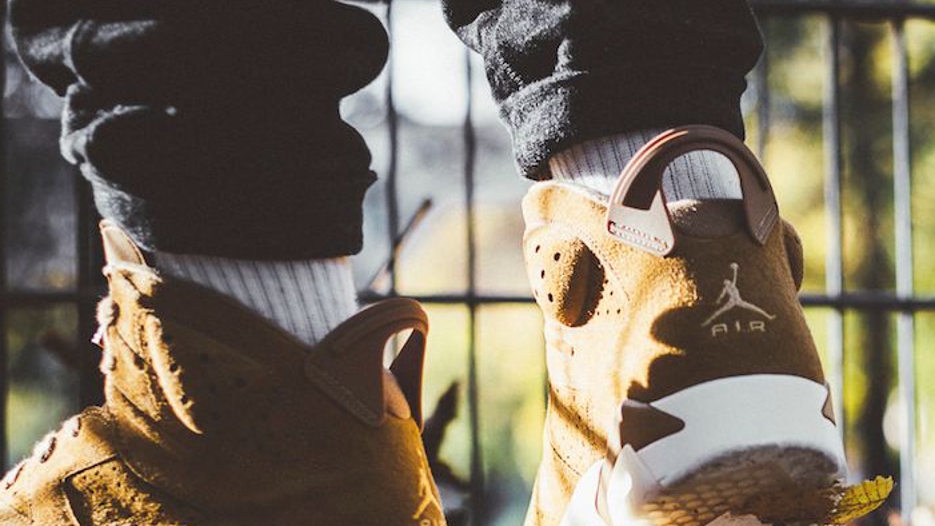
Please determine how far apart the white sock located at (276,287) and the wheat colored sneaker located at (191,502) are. 4.4 inches
